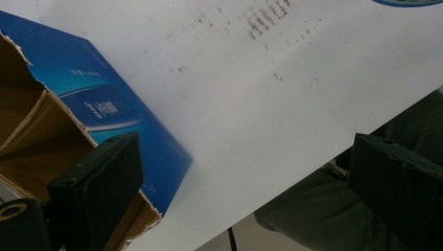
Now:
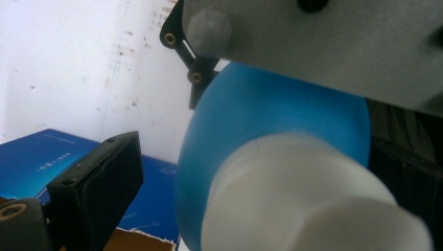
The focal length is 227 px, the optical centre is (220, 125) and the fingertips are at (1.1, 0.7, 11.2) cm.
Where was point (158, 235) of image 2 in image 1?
[151, 201]
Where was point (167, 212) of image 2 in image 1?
[163, 184]
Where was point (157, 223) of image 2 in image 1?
[153, 188]
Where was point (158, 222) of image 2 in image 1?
[155, 189]
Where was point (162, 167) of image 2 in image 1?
[169, 140]
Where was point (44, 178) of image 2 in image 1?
[73, 83]
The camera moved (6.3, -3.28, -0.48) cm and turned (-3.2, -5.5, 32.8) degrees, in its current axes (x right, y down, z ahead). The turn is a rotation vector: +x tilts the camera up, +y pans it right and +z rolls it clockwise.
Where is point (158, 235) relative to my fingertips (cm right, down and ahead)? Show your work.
Same point in image 1: (151, 201)
Lens distortion: small
Without the rotation = (151, 201) rotated by (3.2, 5.5, -32.8) degrees = (221, 205)
Shift in x = 221 - 158 = 63 px
Pixels from centre = 221 - 220 = 1 px
Depth = (focal length · move right - pixels from centre · move ahead) / shift = (227 · 6.3 - 1 · (-0.48)) / 63 = (1430.1 - (-0.48)) / 63 = 1430.58 / 63 = 22.7 cm
Right of the camera = (x - centre x) · depth / focal length = (158 - 220) · 22.7 / 227 = -6.2 cm
Down from the camera = (y - centre y) · depth / focal length = (235 - 125) · 22.7 / 227 = 11.0 cm
From the fingertips = (right, down, depth) - fingertips = (-6.2, 11.0, 22.7) - (1.1, 0.7, 11.2) = (-7.3, 10.3, 11.5) cm
Between the fingers? no
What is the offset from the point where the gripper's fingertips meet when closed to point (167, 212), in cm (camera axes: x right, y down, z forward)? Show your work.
Same point in image 1: (163, 184)
Lens distortion: small
Without the rotation = (163, 184) rotated by (3.2, 5.5, -32.8) degrees = (221, 185)
Shift in x = 221 - 167 = 54 px
Pixels from centre = 221 - 220 = 1 px
Depth = (focal length · move right - pixels from centre · move ahead) / shift = (227 · 6.3 - 1 · (-0.48)) / 54 = (1430.1 - (-0.48)) / 54 = 1430.58 / 54 = 26.5 cm
Right of the camera = (x - centre x) · depth / focal length = (167 - 220) · 26.5 / 227 = -6.2 cm
Down from the camera = (y - centre y) · depth / focal length = (212 - 125) · 26.5 / 227 = 10.2 cm
From the fingertips = (right, down, depth) - fingertips = (-6.2, 10.2, 26.5) - (1.1, 0.7, 11.2) = (-7.3, 9.5, 15.3) cm
Between the fingers? no
